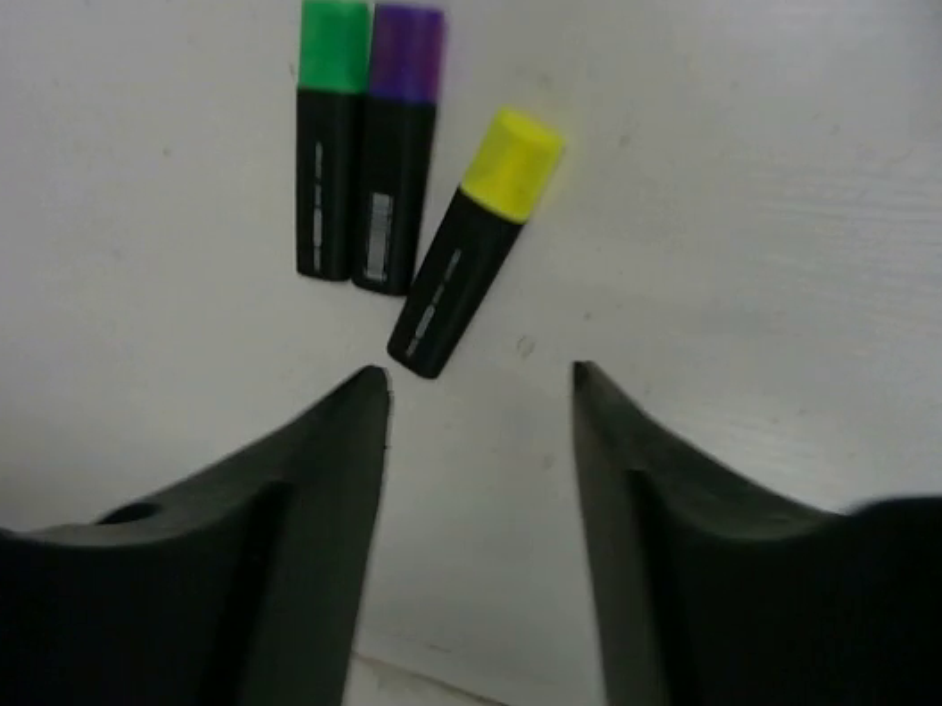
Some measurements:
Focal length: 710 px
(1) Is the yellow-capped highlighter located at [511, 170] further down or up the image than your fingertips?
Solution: Up
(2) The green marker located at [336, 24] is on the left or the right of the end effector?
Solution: Left
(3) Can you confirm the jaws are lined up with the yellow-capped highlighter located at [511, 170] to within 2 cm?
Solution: No
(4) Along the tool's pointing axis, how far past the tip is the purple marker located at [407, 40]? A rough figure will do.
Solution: Around 14 cm
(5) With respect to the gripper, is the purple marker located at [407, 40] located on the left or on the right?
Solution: Left
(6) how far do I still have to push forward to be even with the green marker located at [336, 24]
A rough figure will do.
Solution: Around 15 cm
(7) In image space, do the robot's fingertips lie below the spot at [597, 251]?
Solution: Yes
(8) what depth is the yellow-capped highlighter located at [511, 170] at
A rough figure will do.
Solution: Around 24 cm
